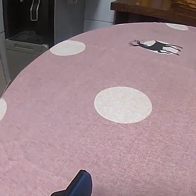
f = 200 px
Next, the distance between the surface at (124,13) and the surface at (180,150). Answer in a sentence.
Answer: The distance separating the surface at (124,13) and the surface at (180,150) is roughly 82.7 centimeters.
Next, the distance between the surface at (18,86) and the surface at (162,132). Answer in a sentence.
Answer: The distance of the surface at (18,86) from the surface at (162,132) is about 21.1 centimeters.
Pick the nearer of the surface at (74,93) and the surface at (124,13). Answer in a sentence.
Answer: Of the surface at (74,93) and the surface at (124,13), nearest the camera position is the surface at (74,93).
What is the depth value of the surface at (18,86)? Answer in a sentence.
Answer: The distance between the lens and the surface at (18,86) is 27.8 centimeters.
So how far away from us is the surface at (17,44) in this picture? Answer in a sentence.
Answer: The image puts the surface at (17,44) at a depth of 88.0 centimeters.
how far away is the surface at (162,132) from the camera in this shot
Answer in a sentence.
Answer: The surface at (162,132) has a depth from the camera of 20.0 centimeters.
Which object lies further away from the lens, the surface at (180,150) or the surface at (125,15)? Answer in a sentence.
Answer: Between the surface at (180,150) and the surface at (125,15), the one lying at greater depth is the surface at (125,15).
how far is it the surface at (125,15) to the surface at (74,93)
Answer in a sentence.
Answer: The distance from the surface at (125,15) to the surface at (74,93) is 73.9 centimeters.
